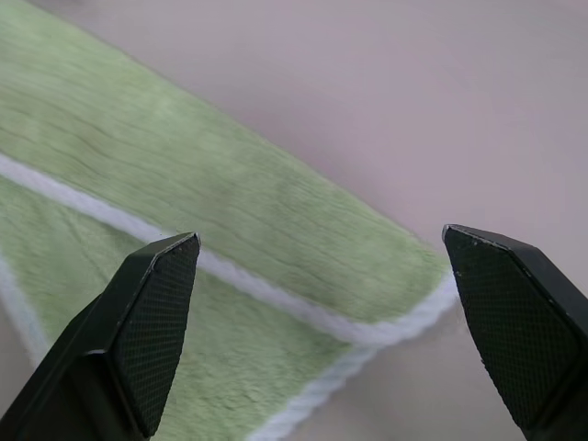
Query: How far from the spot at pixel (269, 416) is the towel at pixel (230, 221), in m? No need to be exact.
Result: 0.08m
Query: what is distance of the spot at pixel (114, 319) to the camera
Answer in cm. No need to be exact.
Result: I'd say 6cm.
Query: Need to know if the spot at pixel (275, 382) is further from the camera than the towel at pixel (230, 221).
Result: No.
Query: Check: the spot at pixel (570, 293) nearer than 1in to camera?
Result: No.
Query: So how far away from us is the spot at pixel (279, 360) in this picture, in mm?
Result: Its depth is about 146mm.
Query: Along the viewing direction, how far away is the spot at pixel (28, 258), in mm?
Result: Somewhere near 163mm.
